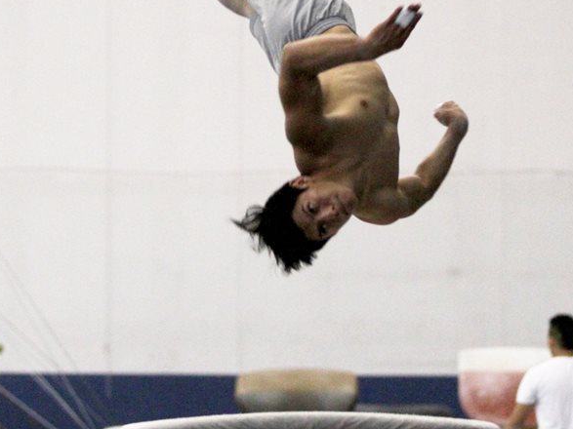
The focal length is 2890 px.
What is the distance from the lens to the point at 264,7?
9695 mm

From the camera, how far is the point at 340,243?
984 inches

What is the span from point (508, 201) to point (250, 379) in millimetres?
3906

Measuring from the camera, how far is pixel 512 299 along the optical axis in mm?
24884

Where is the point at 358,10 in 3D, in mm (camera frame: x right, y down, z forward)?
(628, -1778, 25087)

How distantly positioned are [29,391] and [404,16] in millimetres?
17283

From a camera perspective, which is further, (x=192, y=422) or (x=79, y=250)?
(x=79, y=250)

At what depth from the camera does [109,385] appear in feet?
82.1

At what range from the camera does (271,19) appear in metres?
9.61

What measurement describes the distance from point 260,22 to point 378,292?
14.8m

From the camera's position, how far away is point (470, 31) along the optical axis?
2512cm

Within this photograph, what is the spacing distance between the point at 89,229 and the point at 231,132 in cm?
151

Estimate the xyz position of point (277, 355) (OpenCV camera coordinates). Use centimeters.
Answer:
(-8, 122, 2497)

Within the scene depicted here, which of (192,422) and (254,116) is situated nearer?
(192,422)

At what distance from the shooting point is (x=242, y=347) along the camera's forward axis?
25065mm

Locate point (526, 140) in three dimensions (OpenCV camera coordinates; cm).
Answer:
(208, -64, 2496)

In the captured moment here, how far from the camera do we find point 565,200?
81.5ft

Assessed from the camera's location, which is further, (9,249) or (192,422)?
(9,249)

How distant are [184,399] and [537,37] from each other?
14.4ft

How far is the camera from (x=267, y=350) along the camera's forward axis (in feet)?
82.1

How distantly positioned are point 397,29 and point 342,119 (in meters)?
1.13
